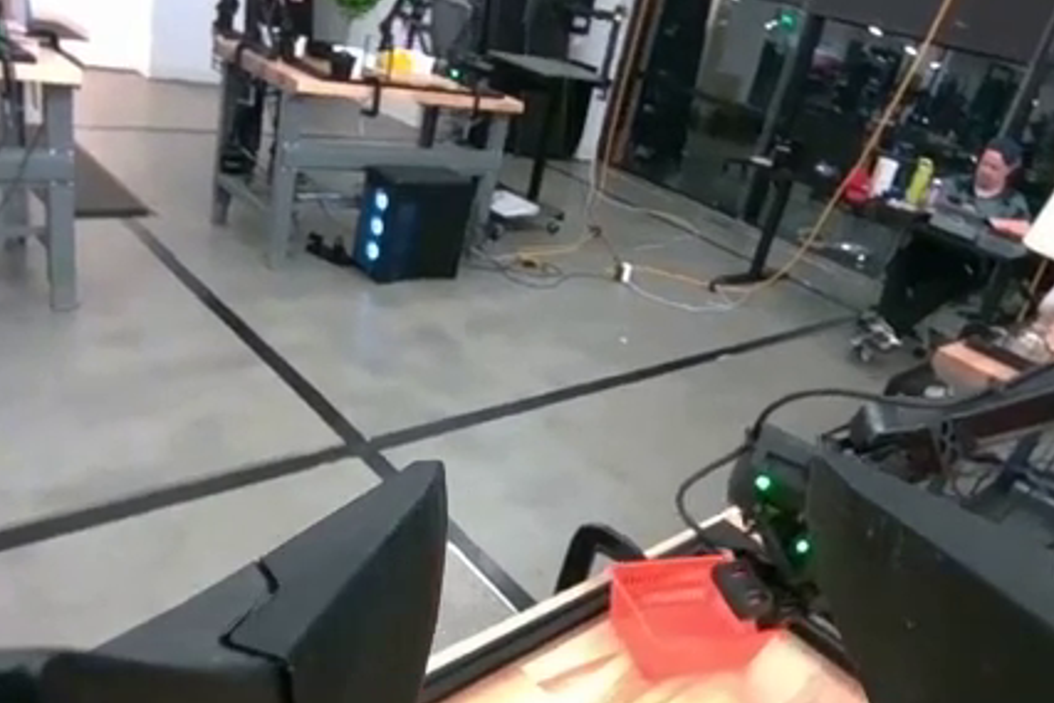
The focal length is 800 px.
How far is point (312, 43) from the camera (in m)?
3.487
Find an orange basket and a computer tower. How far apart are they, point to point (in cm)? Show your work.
Orange basket: at (684, 634), depth ≈ 80.3 cm
Computer tower: at (414, 214), depth ≈ 381.1 cm
Gap across the image ≈ 123.4 cm
Depth gap = 381.1 − 80.3 = 300.8 cm
Straight-line distance = √(gap across the image² + depth gap²) = √(123.4² + 300.8²) = 325.1 cm
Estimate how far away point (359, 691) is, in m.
0.073
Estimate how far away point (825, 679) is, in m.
0.833
